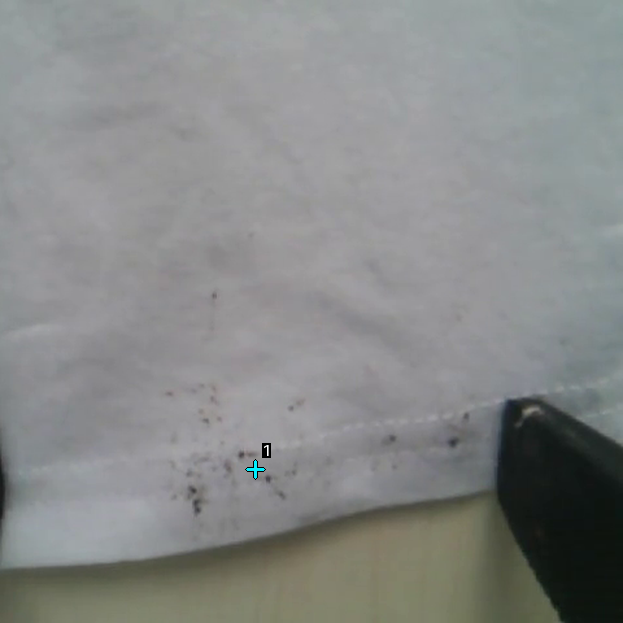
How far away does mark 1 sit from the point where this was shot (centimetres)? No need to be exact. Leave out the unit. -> 12
